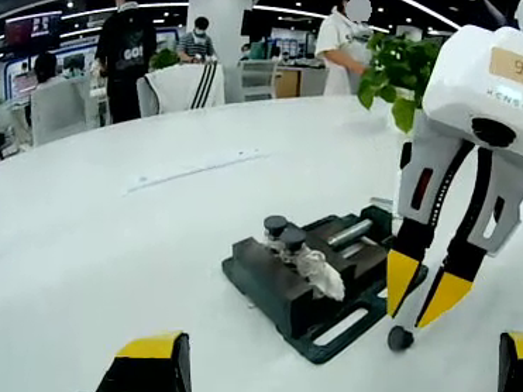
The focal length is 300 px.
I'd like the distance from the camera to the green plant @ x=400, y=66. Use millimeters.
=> Roughly 662 millimeters.
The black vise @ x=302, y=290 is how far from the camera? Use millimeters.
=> Roughly 188 millimeters.
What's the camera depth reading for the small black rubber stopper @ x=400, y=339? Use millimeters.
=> Roughly 175 millimeters.
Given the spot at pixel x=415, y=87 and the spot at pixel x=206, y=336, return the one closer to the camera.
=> The spot at pixel x=206, y=336.
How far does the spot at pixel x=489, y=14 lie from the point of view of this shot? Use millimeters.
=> Roughly 1345 millimeters.
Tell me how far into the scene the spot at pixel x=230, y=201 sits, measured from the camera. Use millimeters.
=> Roughly 407 millimeters.
